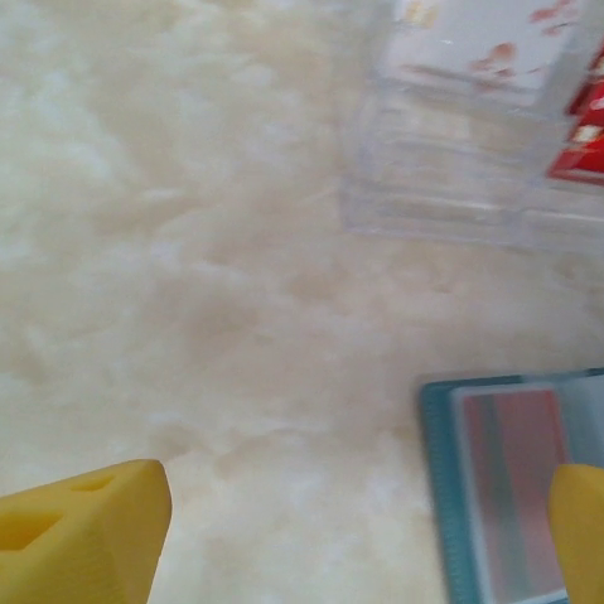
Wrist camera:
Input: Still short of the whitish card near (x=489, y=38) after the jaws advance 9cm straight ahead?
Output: yes
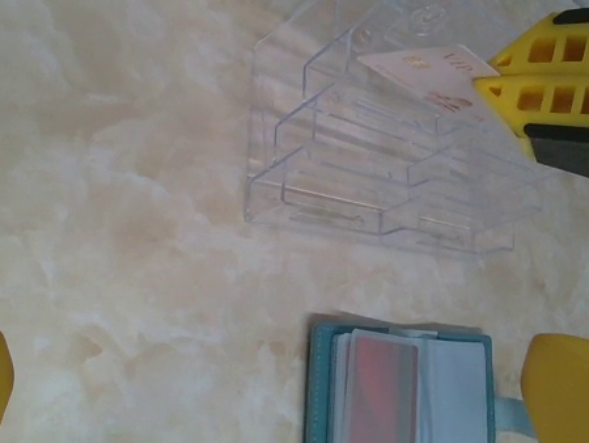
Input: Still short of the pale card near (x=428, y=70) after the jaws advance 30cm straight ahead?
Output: no
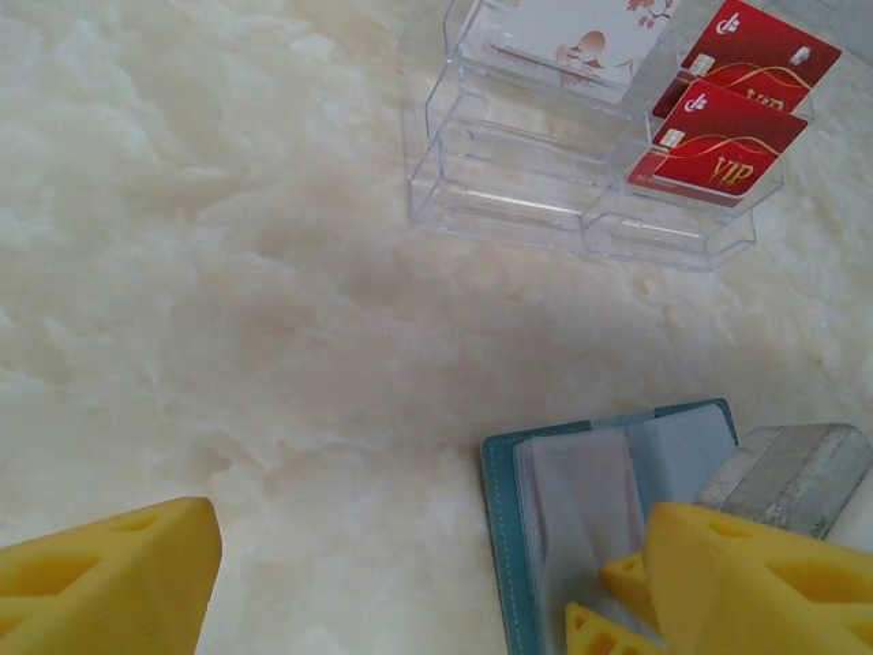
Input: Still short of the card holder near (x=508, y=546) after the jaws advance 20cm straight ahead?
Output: no
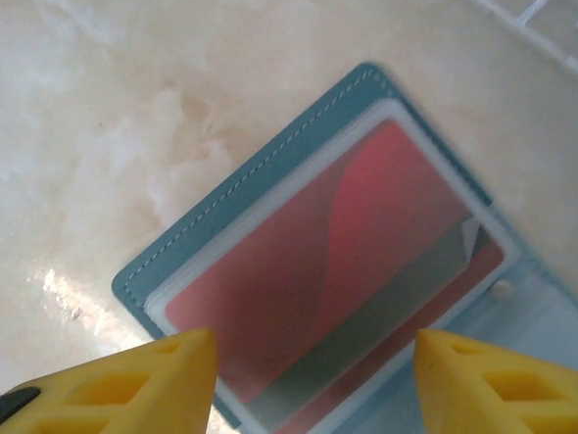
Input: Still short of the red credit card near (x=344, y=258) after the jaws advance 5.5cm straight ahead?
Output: no
